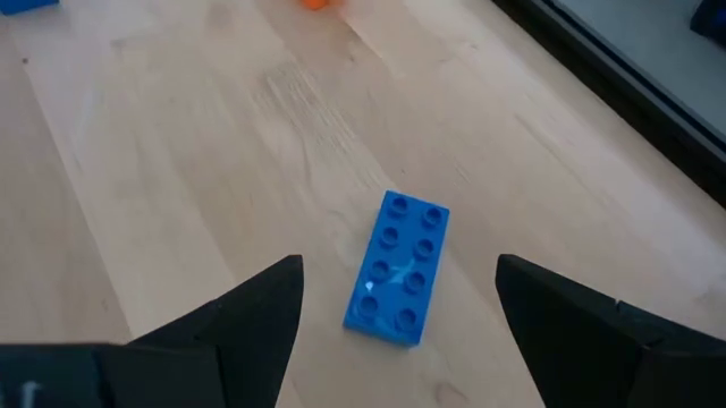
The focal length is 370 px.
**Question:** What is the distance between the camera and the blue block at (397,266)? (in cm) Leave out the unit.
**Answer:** 15.7

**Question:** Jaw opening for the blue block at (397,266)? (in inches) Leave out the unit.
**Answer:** 1.2

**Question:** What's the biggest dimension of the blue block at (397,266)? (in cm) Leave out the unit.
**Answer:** 6.4

